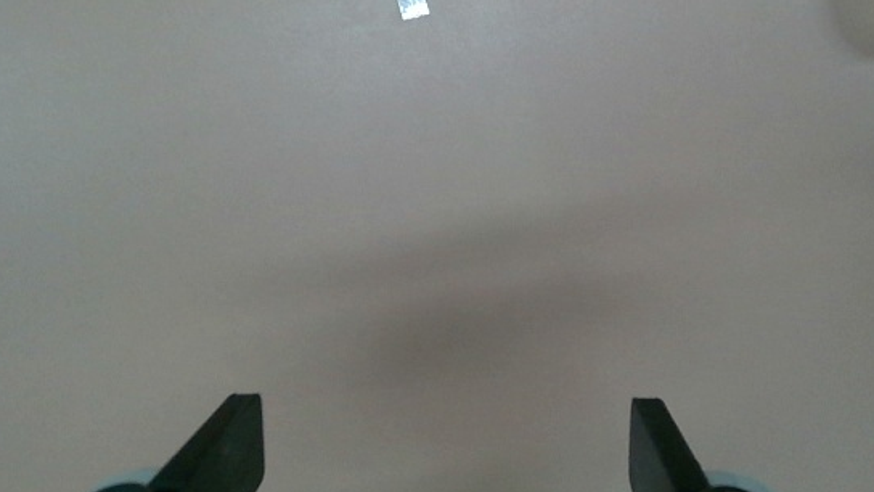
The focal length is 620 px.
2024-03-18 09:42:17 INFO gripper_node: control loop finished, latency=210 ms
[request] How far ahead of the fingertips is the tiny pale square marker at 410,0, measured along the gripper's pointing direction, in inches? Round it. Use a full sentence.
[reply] To be level with the tiny pale square marker at 410,0, the gripper must still advance 16 inches.
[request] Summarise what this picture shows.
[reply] Two dark gripper fingers reach in from the bottom edge over a mostly bare greyish-beige surface with soft shadows and a small pale patch at the top.
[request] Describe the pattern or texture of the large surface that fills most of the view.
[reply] plain, with no printed pattern
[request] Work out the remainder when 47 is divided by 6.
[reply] 5
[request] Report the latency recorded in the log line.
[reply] 210 ms
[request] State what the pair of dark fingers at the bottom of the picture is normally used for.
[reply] They are used for grasping and holding objects.
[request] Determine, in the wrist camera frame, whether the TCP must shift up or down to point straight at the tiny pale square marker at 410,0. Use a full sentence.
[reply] As shown by the wrist cam, the gripper reaches the tiny pale square marker at 410,0 in aim by moving up.
